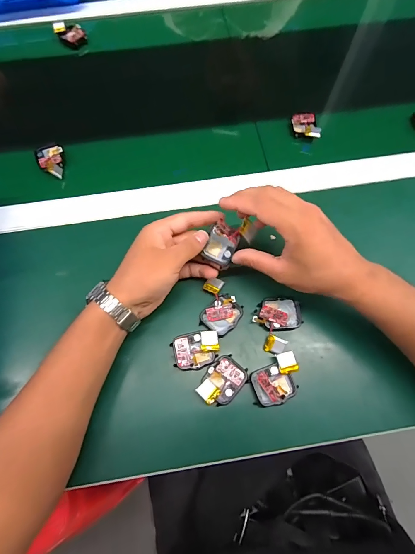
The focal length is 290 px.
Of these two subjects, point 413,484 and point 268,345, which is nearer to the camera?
point 268,345

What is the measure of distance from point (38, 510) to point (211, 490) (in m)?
0.229

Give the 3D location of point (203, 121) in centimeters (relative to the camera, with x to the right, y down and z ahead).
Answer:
(-1.4, -57.3, 108.2)

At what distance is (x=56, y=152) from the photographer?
41.9 cm

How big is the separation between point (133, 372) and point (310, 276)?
219 millimetres

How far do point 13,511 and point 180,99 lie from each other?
1.115 m

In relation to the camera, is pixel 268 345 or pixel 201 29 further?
pixel 201 29

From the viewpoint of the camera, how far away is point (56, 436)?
0.811 ft

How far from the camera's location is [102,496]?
0.621 metres

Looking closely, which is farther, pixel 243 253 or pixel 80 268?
pixel 80 268

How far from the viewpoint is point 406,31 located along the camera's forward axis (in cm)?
59.3

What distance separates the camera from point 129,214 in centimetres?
39.9

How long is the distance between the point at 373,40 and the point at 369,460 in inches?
33.02

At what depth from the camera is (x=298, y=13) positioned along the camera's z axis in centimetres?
87.0

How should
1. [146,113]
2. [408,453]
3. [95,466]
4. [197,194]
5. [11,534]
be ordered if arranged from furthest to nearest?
[146,113]
[408,453]
[197,194]
[95,466]
[11,534]

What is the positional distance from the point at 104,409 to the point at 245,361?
0.519 ft

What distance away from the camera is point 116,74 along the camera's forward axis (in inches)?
34.36

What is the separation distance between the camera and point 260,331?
341mm

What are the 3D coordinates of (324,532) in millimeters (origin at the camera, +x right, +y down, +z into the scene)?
(120, 262, 300)

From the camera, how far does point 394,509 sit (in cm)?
45.2

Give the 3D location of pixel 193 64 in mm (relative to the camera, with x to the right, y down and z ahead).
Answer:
(-46, -683, 944)

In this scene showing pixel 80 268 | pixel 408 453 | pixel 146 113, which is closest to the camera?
pixel 80 268

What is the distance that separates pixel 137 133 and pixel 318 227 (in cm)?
94.9
